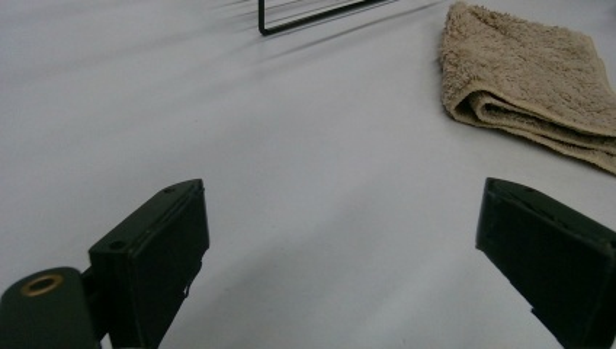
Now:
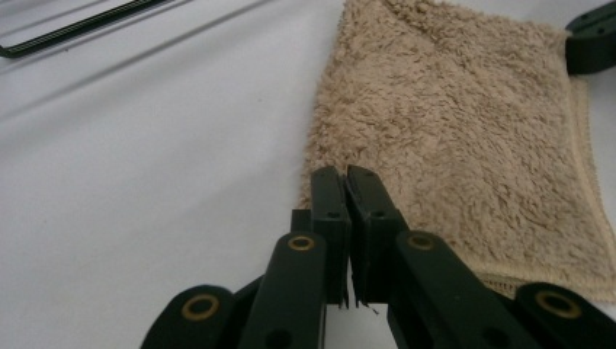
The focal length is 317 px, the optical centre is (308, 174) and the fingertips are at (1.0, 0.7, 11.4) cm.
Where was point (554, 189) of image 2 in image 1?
[598, 99]
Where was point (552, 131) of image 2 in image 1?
[587, 75]
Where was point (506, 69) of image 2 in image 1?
[549, 48]
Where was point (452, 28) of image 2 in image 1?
[513, 26]
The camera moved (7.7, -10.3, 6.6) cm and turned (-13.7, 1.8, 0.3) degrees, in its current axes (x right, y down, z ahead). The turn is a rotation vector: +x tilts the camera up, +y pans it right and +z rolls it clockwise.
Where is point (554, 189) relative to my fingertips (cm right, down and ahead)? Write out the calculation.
Match in image 1: (598, 99)
Lens distortion: small
With the camera's turn undone = (598, 99) rotated by (13.7, -1.8, -0.3) degrees = (605, 14)
Parallax in y = 14 - 189 = -175 px
Pixels from centre = 14 - 174 = -160 px
Depth = (focal length × move down - pixels from centre × move ahead) / parallax = (317 × (-10.3) - (-160) × 6.6) / (-175) = (-3265.1 - (-1056)) / (-175) = -2209.1 / (-175) = 12.6 cm
Right of the camera = (x - centre x) × depth / focal length = (554 - 308) × 12.6 / 317 = 9.8 cm
Down from the camera = (y - centre y) × depth / focal length = (189 - 174) × 12.6 / 317 = 0.6 cm
Offset = (right, down, depth) - fingertips = (9.8, 0.6, 12.6) - (1.0, 0.7, 11.4) = (8.8, -0.1, 1.2) cm
If I closed now, would that point be between the fingertips? no
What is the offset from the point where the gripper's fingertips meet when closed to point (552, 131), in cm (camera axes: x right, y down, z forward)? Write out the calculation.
Match in image 1: (587, 75)
Lens distortion: small
With the camera's turn undone = (587, 75) rotated by (13.7, -1.8, -0.3) degrees = (599, -14)
Parallax in y = -14 - 131 = -145 px
Pixels from centre = -14 - 174 = -188 px
Depth = (focal length × move down - pixels from centre × move ahead) / parallax = (317 × (-10.3) - (-188) × 6.6) / (-145) = (-3265.1 - (-1240.8)) / (-145) = -2024.3 / (-145) = 14.0 cm
Right of the camera = (x - centre x) × depth / focal length = (552 - 308) × 14.0 / 317 = 10.8 cm
Down from the camera = (y - centre y) × depth / focal length = (131 - 174) × 14.0 / 317 = -1.9 cm
Offset = (right, down, depth) - fingertips = (10.8, -1.9, 14.0) - (1.0, 0.7, 11.4) = (9.8, -2.6, 2.6) cm
If I closed now, would that point be between the fingertips? no
